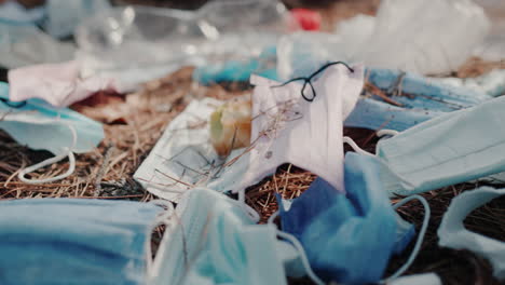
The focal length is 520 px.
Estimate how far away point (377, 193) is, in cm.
33.6
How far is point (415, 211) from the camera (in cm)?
39.1
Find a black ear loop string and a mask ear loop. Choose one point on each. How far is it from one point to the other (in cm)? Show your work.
Black ear loop string: at (312, 77), depth ≈ 45.0 cm
Mask ear loop: at (158, 222), depth ≈ 34.9 cm
Offset across the image ≈ 16.1 cm
Depth offset = 45.0 - 34.9 = 10.1 cm
Straight-line distance = √(offset across the image² + depth offset²) = √(16.1² + 10.1²) = 19.0 cm
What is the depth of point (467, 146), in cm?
37.7
